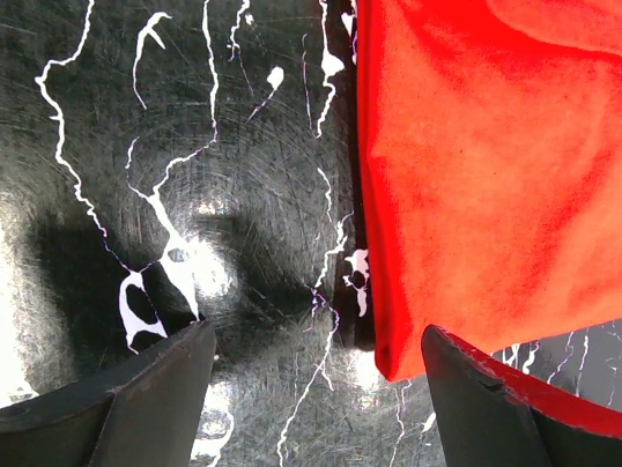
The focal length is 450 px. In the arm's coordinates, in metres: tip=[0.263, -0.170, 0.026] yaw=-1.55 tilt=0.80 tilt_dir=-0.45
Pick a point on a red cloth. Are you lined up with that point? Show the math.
Red cloth: at (524, 124)
Where the gripper would land, going straight down: (294, 325)
Offset right in the image: about 0.094 m
Offset up in the image: about 0.076 m
Image right, in the arm's axes = (cos(yaw), sin(yaw)) = (cos(-1.55), sin(-1.55)) = (0.021, -1.000)
Image up, in the arm's axes = (-sin(yaw), cos(yaw)) = (1.000, 0.021)
Move = offset right * image right + offset up * image up = 0.094 * (0.021, -1.000) + 0.076 * (1.000, 0.021) = (0.078, -0.092) m
Goal = tip + move = (0.263, -0.170) + (0.078, -0.092) = (0.341, -0.262) m
Distance to move = sqrt(0.078^2 + (-0.092)^2) = 0.121 m
Lined up (within 0.02 m)? 0.121 >= 0.02, so no
